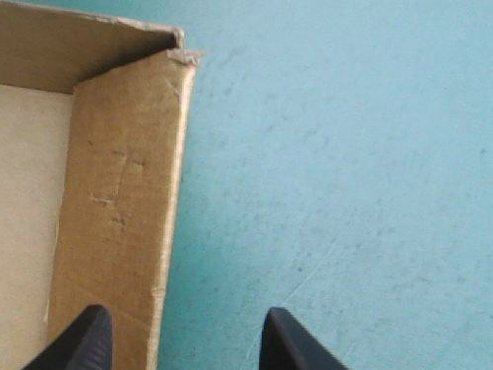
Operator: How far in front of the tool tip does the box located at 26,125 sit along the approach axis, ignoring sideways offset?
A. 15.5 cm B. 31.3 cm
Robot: A. 15.5 cm
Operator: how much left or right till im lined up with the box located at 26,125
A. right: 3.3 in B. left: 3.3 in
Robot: B. left: 3.3 in
